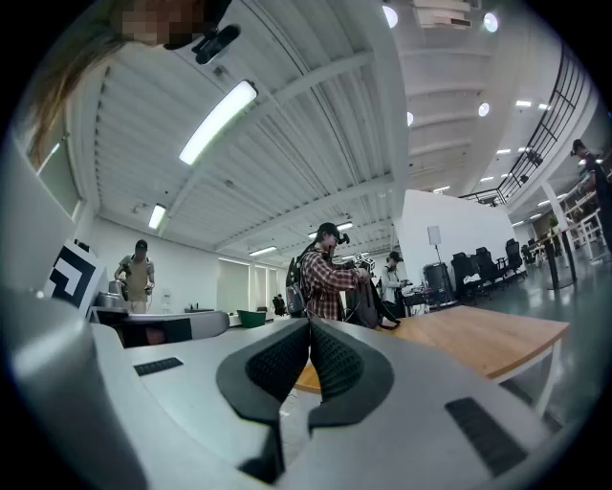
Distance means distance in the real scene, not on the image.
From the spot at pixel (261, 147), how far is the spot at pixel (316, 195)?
146.9 cm
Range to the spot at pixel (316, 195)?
293.1 cm
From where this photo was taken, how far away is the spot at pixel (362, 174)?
243.3 cm
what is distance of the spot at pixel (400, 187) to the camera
236.9 cm
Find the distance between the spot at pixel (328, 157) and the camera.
206.7 cm
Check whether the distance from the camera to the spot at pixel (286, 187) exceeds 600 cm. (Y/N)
N
